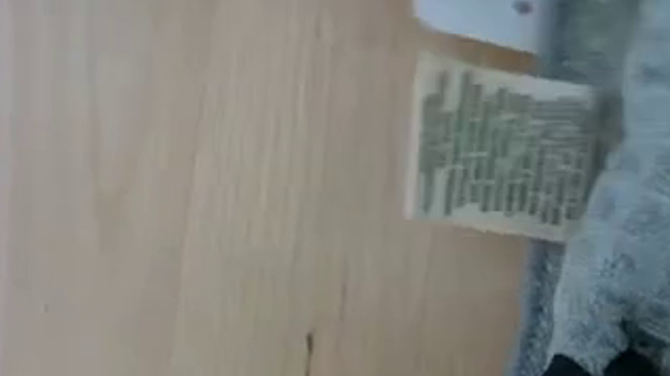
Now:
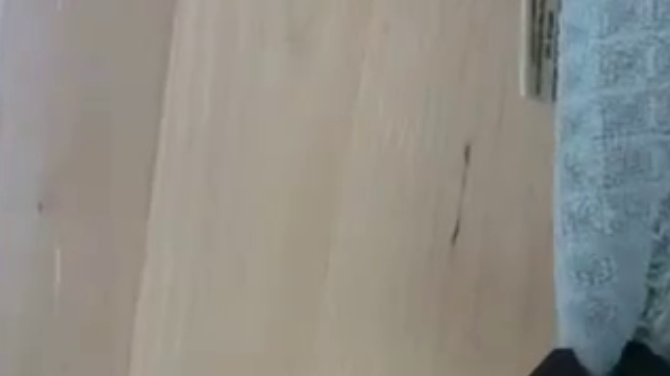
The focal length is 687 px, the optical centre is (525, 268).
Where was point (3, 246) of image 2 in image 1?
out of view
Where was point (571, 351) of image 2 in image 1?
on the gripper
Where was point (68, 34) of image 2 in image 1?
out of view
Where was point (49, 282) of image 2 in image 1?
out of view
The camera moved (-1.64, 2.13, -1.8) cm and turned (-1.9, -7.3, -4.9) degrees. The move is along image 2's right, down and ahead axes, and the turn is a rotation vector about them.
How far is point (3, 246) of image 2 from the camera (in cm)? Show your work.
Match in image 1: out of view, so can't triangulate
Depth ≈ 17.0 cm
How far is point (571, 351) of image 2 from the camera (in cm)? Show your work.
Match in image 1: it moves with the camera, so can't triangulate
Depth ≈ 10.4 cm
